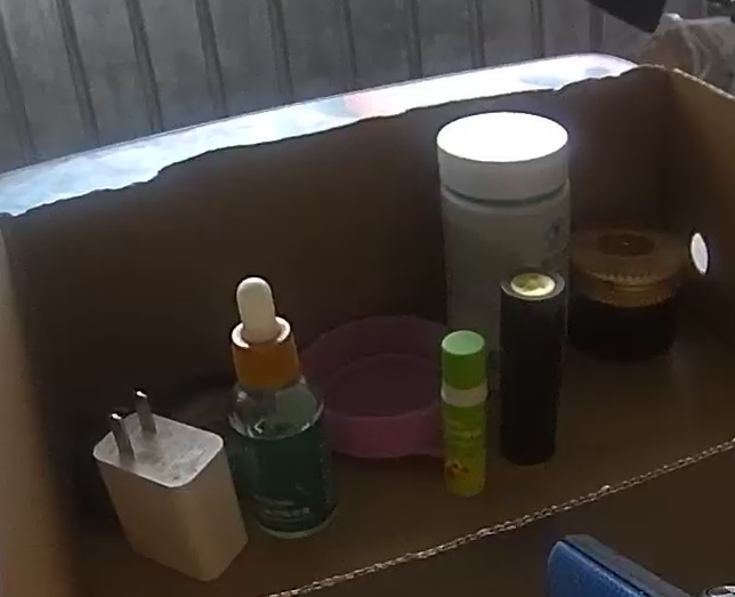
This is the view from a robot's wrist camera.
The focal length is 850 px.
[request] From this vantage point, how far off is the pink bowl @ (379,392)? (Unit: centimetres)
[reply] Roughly 35 cm.
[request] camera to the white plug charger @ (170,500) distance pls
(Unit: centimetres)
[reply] Roughly 26 cm.
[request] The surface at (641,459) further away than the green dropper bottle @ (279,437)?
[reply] Yes.
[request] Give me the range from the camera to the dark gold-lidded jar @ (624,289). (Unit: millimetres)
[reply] Roughly 349 mm.
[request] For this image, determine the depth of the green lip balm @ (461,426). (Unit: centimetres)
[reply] Roughly 29 cm.
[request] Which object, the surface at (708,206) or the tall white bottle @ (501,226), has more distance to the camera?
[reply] The surface at (708,206).
